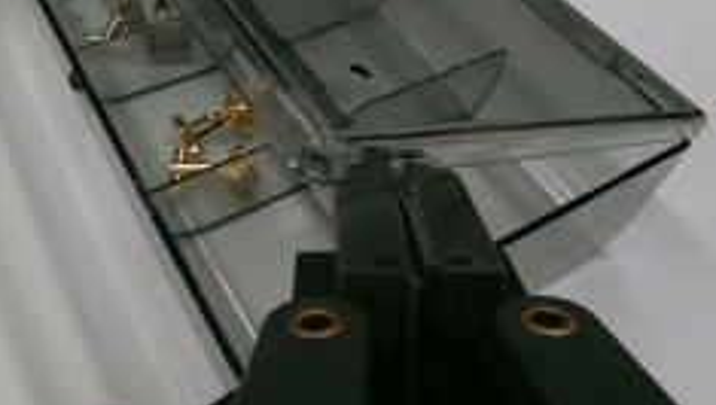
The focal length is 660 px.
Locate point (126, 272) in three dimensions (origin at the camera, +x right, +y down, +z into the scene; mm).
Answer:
(-62, 19, 176)

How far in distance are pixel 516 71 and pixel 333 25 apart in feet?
0.24

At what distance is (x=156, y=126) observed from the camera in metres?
0.20

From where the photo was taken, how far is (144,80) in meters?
0.21

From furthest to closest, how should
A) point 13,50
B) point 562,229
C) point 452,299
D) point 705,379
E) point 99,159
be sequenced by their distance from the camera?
point 13,50 > point 99,159 > point 705,379 > point 562,229 > point 452,299

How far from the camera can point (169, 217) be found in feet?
0.61

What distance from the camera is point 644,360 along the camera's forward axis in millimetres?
177

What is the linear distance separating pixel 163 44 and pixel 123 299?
9.4cm

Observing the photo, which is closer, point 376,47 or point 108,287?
point 108,287

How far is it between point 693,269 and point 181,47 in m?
0.17

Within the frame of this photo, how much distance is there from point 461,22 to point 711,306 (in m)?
0.11

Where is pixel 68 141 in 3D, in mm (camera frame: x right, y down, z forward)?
(-89, -19, 200)

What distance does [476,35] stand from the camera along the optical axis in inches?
8.44

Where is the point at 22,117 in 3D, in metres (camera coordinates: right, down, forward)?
(-0.106, -0.027, 0.204)

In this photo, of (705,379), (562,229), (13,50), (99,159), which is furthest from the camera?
(13,50)

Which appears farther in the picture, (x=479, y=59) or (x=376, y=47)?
(x=376, y=47)

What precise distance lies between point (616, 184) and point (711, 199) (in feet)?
0.27

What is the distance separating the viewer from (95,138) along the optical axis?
202 millimetres

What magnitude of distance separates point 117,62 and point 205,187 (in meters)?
0.06

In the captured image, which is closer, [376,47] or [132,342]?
[132,342]

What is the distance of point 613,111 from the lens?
17.7 centimetres

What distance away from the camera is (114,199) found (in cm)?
19.0

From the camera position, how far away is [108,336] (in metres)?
0.17
